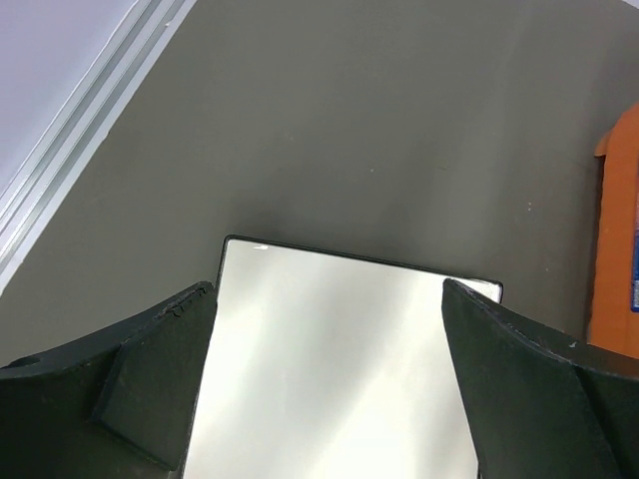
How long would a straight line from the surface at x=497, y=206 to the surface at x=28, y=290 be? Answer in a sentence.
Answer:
The actual distance between the surface at x=497, y=206 and the surface at x=28, y=290 is close to 38.0 cm.
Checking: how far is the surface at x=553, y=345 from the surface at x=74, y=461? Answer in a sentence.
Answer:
The distance of the surface at x=553, y=345 from the surface at x=74, y=461 is about 9.8 cm.
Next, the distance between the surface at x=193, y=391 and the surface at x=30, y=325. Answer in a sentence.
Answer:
The estimated distance from the surface at x=30, y=325 to the surface at x=193, y=391 is 24.0 cm.
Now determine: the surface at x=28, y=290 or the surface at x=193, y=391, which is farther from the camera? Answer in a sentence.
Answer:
As for the surface at x=28, y=290 and the surface at x=193, y=391, the farther away is the surface at x=28, y=290.
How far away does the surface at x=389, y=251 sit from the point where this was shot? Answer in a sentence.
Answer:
Seen from the camera, the surface at x=389, y=251 lies at a depth of 31.9 cm.
